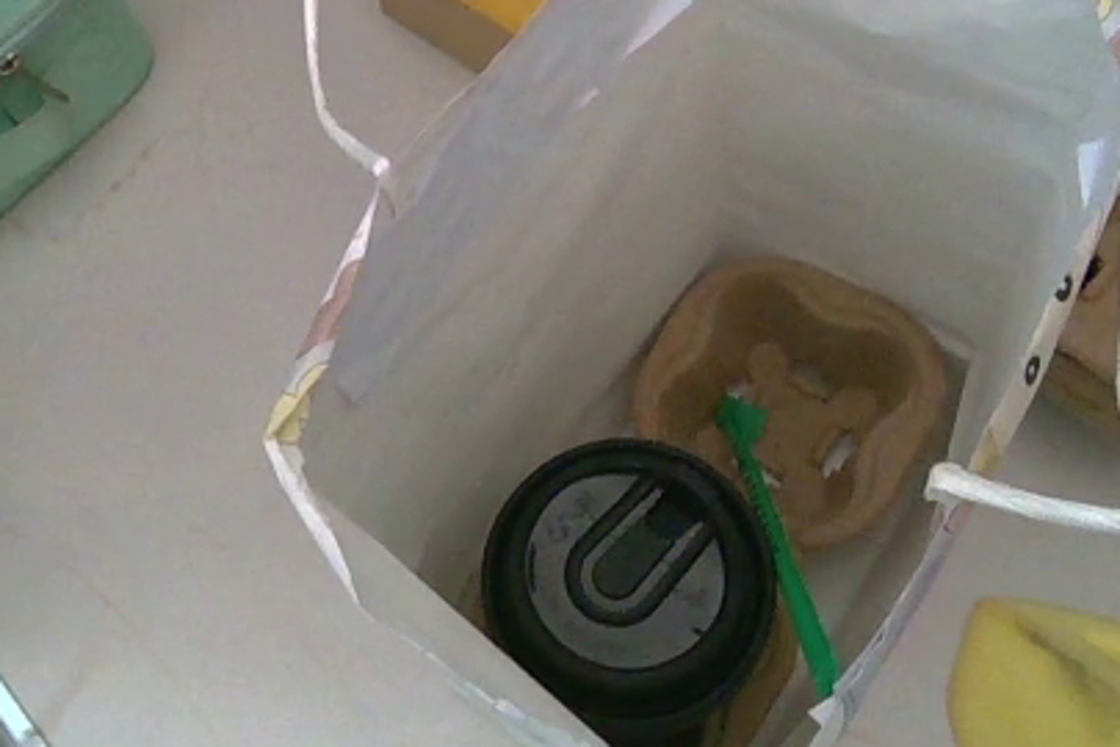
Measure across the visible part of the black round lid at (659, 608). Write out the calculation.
True size ≈ 8.7 cm
Opposite edges: (528, 477), (738, 687)
Size in pixels = √((738 - 528)² + (687 - 477)²) = 297 px
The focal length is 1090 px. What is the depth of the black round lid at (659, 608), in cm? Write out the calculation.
Depth = focal length · true size / size in pixels = 1090 · 8.7 / 297 = 31.9 cm
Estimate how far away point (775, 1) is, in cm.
33.0
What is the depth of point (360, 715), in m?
0.437
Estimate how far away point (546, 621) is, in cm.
32.4
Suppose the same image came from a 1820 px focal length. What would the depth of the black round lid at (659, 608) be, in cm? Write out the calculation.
Depth = focal length · true size / size in pixels = 1820 · 8.7 / 297 = 53.3 cm
